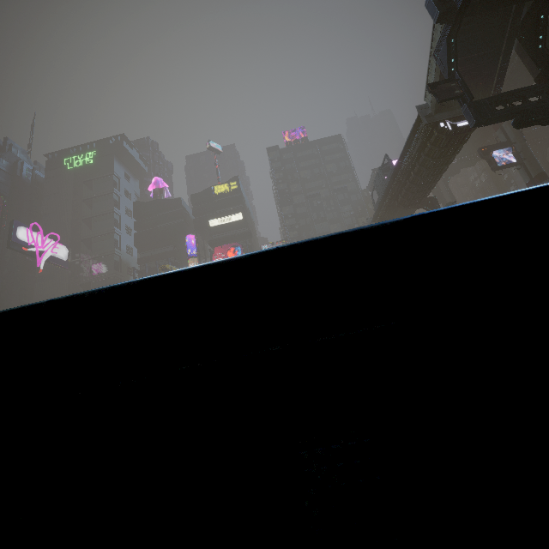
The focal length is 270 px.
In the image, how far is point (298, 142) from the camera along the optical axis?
221 ft

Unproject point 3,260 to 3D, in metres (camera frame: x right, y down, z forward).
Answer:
(-69.88, -3.65, 70.88)

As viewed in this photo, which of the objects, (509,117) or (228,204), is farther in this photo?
(228,204)

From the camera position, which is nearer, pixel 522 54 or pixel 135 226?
pixel 522 54

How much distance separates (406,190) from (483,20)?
13580 millimetres

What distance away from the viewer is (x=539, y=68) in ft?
56.1

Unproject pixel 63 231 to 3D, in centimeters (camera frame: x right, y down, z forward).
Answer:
(-5503, -1127, 7144)

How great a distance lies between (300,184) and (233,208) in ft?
53.2

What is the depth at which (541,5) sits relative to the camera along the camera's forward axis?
1627 centimetres

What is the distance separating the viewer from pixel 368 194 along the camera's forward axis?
2339 inches

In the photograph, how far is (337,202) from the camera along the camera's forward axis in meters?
58.1

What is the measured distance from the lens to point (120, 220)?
73.2 meters

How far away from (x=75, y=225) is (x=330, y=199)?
65137mm

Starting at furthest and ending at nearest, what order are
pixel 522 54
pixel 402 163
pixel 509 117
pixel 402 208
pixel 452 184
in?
pixel 452 184 > pixel 402 208 > pixel 402 163 > pixel 522 54 > pixel 509 117

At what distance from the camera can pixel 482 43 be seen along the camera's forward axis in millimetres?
18547

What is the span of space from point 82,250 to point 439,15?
7879cm

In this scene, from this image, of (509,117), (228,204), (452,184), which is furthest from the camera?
(452,184)

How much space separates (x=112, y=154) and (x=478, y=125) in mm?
87224

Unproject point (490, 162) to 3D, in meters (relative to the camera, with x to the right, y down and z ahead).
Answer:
(25.25, -13.10, 32.12)

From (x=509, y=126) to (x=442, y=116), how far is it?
20.3 metres

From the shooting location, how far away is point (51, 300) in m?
1.05

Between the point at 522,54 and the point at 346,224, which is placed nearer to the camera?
the point at 522,54

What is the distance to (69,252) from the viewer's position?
227 feet
